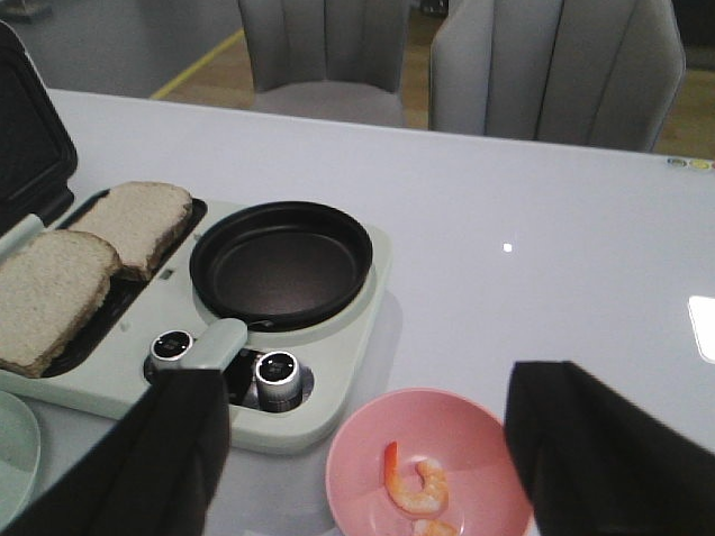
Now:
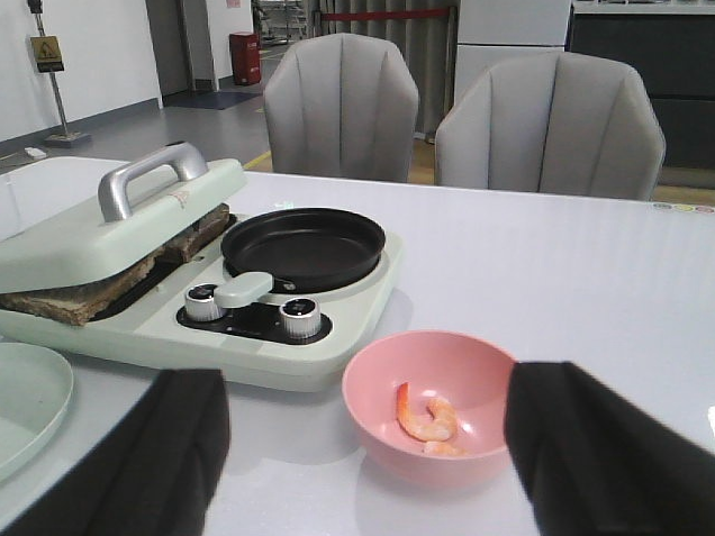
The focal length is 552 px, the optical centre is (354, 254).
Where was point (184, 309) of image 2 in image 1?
[151, 361]
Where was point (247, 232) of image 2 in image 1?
[218, 238]
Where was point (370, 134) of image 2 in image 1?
[358, 29]
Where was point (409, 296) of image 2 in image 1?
[399, 298]
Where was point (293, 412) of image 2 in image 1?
[276, 469]
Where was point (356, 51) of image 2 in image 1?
out of view
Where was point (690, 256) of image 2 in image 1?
[701, 237]
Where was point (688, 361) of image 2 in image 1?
[689, 390]
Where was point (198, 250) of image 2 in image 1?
[160, 262]
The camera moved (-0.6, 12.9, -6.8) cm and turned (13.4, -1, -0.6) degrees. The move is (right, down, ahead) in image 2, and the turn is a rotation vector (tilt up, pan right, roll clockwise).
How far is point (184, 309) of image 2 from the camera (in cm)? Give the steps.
In image 1: (151, 361)
Lens distortion: small
Corrected for the turn = (151, 361) rotated by (-13.4, 1, 0.6) degrees = (145, 500)
Parallax in y = 500 - 309 = 191 px
Pixels from centre = 500 - 254 = 246 px
Depth = (focal length · move down - pixels from centre · move ahead) / parallax = (552 · 12.9 - 246 · (-6.8)) / 191 = (7120.8 - (-1672.8)) / 191 = 8793.6 / 191 = 46.0 cm
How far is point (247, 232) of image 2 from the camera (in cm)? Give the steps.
In image 1: (218, 238)
Lens distortion: small
Corrected for the turn = (218, 238) rotated by (-13.4, 1, 0.6) degrees = (225, 367)
Parallax in y = 367 - 232 = 135 px
Pixels from centre = 367 - 254 = 113 px
Depth = (focal length · move down - pixels from centre · move ahead) / parallax = (552 · 12.9 - 113 · (-6.8)) / 135 = (7120.8 - (-768.4)) / 135 = 7889.2 / 135 = 58.4 cm
